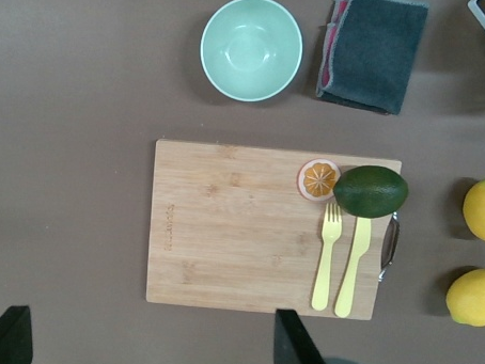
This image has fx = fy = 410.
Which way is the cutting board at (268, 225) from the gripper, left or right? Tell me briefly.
Right, that's it.
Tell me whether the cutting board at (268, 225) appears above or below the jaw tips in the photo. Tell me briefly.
In the photo, the cutting board at (268, 225) is above the jaw tips.
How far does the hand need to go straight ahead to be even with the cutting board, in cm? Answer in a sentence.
That'd be 39.7 cm.
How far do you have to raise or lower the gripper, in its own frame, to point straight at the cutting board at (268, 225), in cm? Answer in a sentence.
The gripper should go 6.5 cm down.
